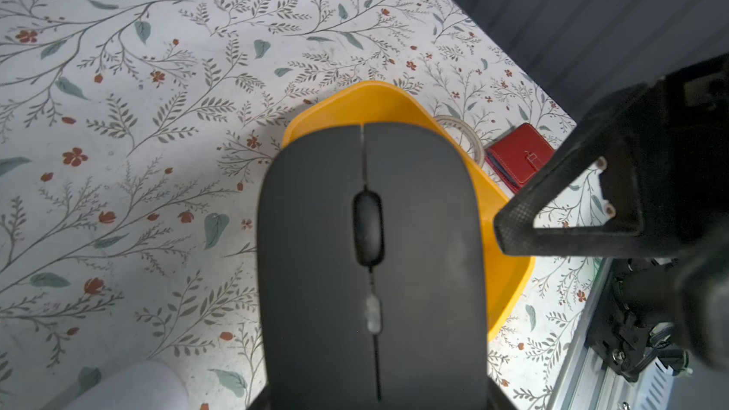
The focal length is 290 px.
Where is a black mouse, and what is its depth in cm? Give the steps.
Location: (370, 263)
Endpoints: (260, 312), (485, 301)
Span in pixels = √((485 − 260)² + (312 − 301)²) = 225 px
True span ≈ 5.2 cm
Depth = focal length × true span / span in pixels = 290 × 5.2 / 225 = 6.7 cm
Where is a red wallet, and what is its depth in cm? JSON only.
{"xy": [517, 156], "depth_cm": 40.4}
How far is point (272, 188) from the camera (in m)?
0.068
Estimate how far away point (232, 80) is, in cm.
32.5
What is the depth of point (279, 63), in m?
0.355
